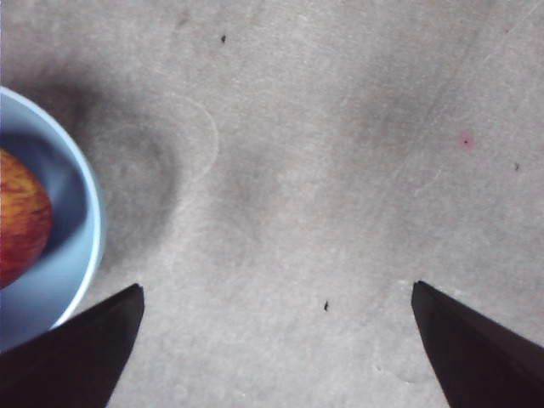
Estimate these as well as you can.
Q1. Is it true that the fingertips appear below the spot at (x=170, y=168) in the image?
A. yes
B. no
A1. A.

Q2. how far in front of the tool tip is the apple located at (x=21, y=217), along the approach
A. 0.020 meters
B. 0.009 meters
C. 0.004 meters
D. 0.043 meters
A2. D.

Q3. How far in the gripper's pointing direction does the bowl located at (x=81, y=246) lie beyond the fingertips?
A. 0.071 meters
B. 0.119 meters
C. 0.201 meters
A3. A.

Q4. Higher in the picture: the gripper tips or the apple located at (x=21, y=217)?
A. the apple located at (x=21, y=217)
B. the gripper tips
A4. A.

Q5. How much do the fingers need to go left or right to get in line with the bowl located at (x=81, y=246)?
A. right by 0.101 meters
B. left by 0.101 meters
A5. B.

